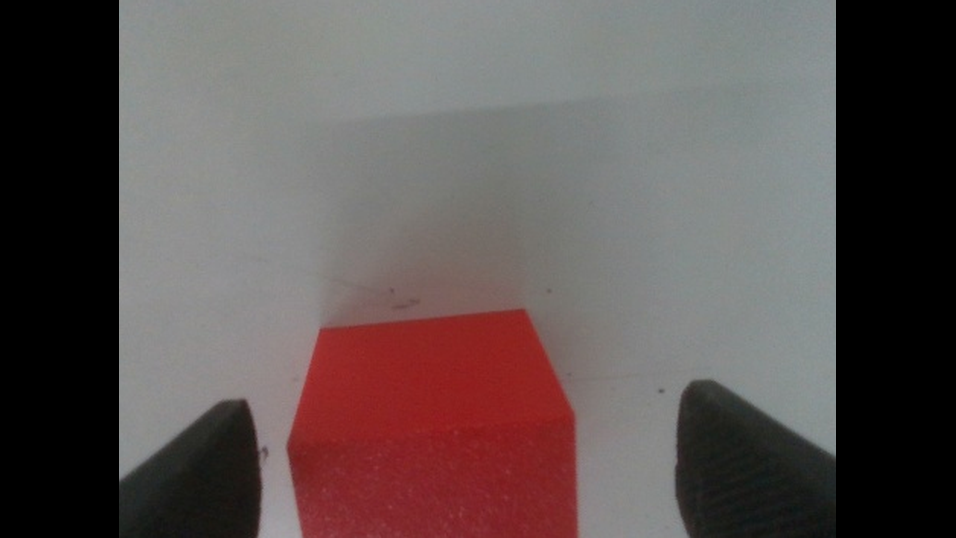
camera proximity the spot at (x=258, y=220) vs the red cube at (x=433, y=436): red cube at (x=433, y=436)
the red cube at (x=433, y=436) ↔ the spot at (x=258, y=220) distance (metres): 0.07
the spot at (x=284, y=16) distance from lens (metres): 0.14
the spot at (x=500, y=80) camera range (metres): 0.15
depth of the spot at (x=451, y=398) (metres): 0.13
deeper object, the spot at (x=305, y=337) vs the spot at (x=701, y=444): spot at (x=305, y=337)
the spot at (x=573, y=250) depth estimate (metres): 0.16
